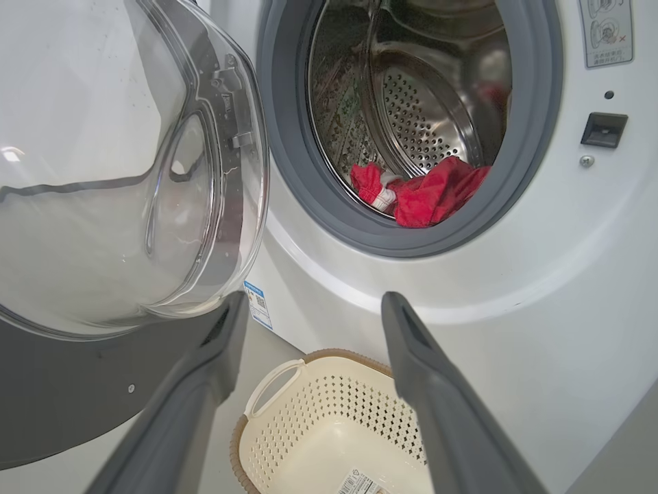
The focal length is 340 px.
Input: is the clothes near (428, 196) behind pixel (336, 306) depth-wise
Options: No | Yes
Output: No
